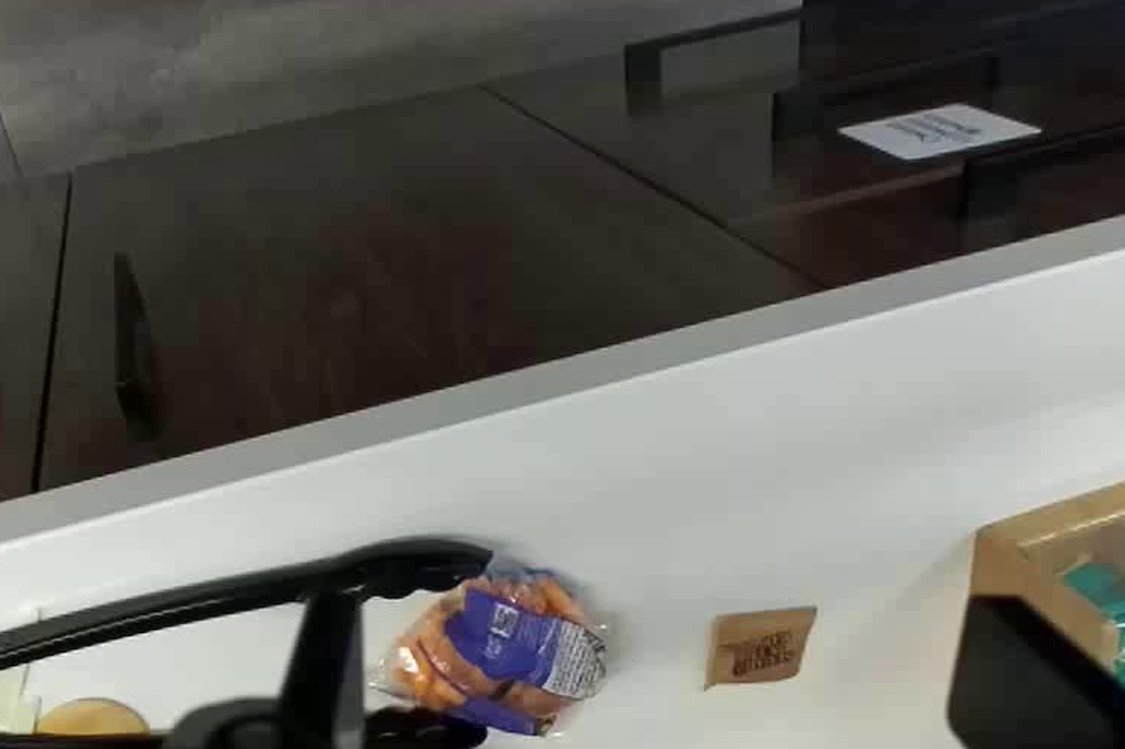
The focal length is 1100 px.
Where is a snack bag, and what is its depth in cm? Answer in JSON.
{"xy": [495, 659], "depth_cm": 51.0}
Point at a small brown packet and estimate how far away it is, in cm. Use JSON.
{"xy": [757, 648], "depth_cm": 59.7}
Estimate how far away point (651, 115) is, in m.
0.919
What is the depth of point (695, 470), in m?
0.518
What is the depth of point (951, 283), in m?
0.513
